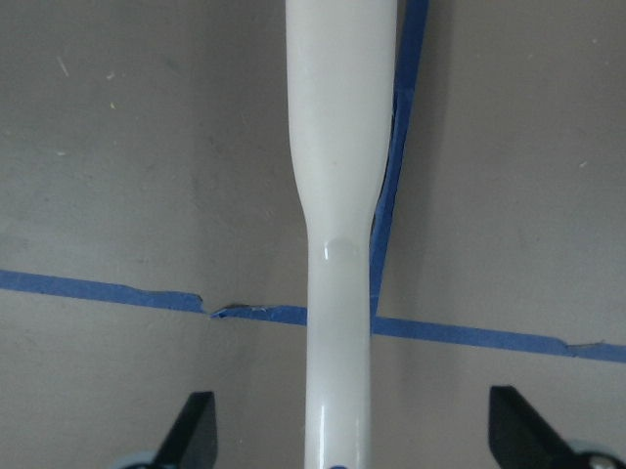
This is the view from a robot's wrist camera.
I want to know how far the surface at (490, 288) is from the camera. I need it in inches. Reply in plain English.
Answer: 9.1 inches or so.
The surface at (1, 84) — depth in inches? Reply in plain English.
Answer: Estimated at 8.1 inches.
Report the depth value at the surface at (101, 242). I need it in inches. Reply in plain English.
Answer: Depth: 8.8 inches.
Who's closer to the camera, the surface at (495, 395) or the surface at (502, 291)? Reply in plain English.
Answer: The surface at (495, 395).
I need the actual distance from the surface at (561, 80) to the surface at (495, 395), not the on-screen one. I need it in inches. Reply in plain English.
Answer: About 6.0 inches, straight-line.
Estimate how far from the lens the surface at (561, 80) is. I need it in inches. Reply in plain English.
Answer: Around 8.3 inches.
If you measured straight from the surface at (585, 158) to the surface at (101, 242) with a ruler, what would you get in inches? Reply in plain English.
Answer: Somewhere around 9.4 inches.
